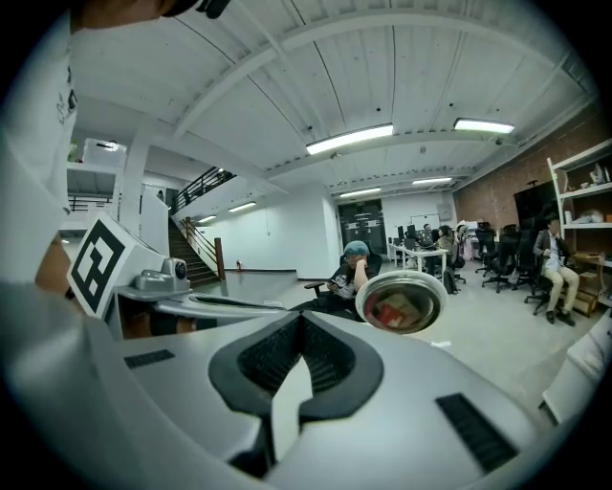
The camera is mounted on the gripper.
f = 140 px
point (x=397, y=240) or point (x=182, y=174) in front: point (x=397, y=240)
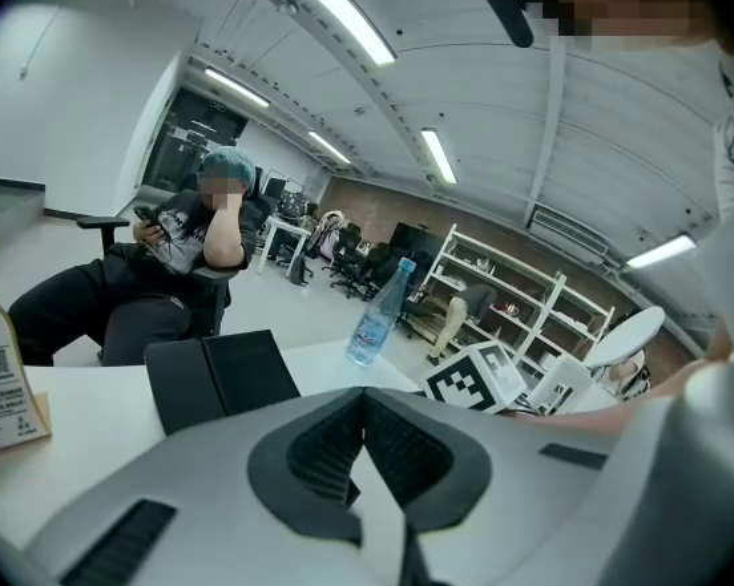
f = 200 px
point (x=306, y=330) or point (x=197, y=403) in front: point (x=197, y=403)
